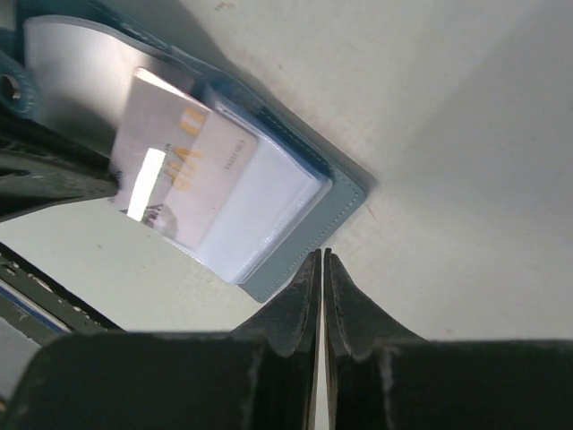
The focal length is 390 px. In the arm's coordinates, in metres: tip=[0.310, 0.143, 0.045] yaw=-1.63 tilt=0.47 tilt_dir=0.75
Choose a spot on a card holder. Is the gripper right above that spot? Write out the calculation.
Card holder: at (12, 84)
Spot straight below the gripper: (346, 215)
Error right in the picture ≈ -0.157 m
Error up in the picture ≈ 0.049 m
Picture right, in the arm's axes = (cos(yaw), sin(yaw)) = (cos(-1.63), sin(-1.63)) = (-0.059, -0.998)
Picture up, in the arm's axes = (-sin(yaw), cos(yaw)) = (0.998, -0.059)
Move = error right × picture right + error up × picture up = -0.157 × (-0.059, -0.998) + 0.049 × (0.998, -0.059) = (0.058, 0.154) m
Target = tip + move = (0.310, 0.143) + (0.058, 0.154) = (0.368, 0.297) m
Length of the move = √(0.058² + 0.154²) = 0.165 m
Lined up (within 0.02 m)? 0.165 ≥ 0.02, so no
